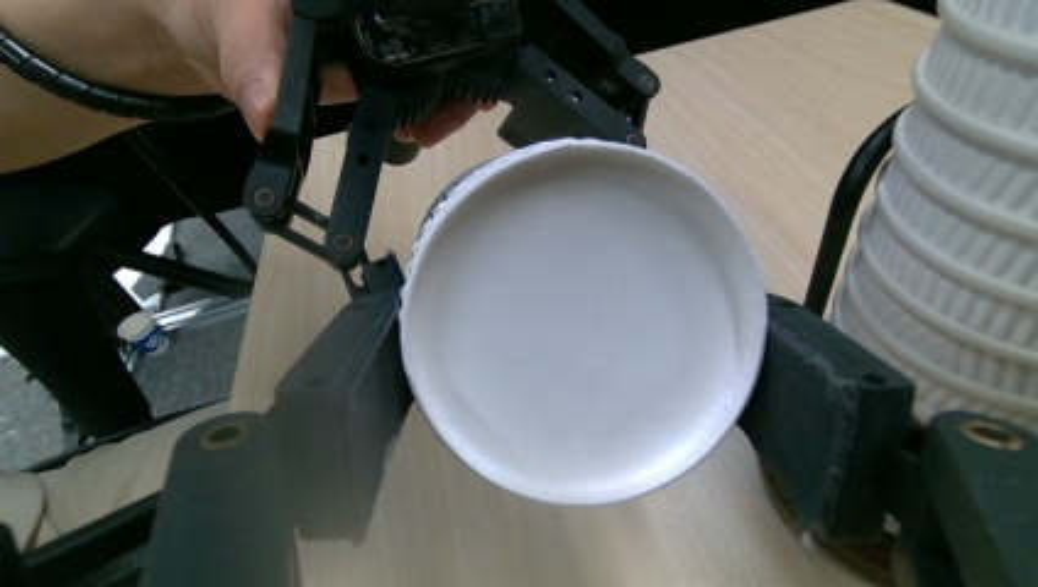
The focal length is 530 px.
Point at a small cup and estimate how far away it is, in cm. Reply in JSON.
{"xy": [138, 331], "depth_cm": 127.6}
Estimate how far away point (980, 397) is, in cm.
12.7
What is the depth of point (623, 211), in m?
0.085
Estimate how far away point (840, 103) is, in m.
0.396
